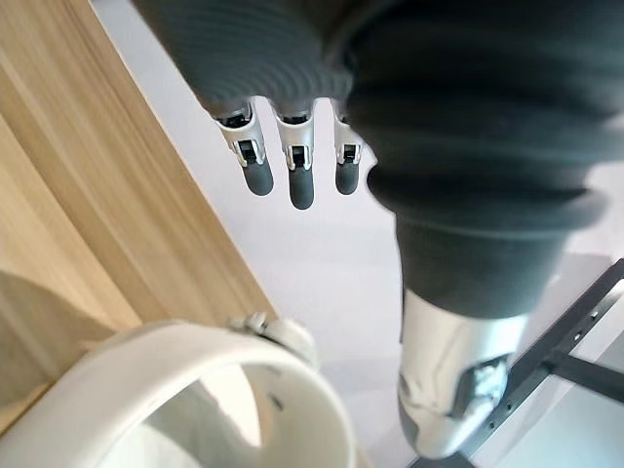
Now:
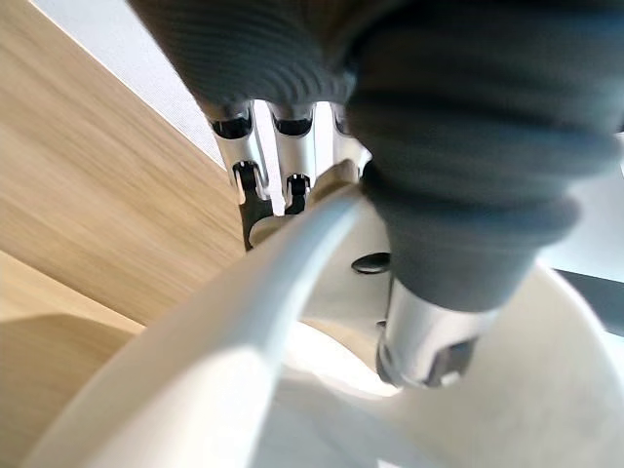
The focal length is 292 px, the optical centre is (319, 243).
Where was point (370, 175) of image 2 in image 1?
on the gripper
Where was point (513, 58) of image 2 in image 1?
on the gripper
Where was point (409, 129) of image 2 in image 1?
on the gripper
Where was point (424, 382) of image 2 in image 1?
on the gripper
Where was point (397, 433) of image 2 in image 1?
out of view
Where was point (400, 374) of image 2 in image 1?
on the gripper
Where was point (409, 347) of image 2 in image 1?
on the gripper
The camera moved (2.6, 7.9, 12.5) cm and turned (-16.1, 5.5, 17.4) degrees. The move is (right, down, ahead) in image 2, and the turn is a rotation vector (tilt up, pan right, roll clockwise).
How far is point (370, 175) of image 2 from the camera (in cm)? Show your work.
Match in image 1: it moves with the camera, so can't triangulate
Estimated depth ≈ 5.5 cm
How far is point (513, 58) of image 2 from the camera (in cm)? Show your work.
Match in image 1: it moves with the camera, so can't triangulate
Estimated depth ≈ 3.6 cm
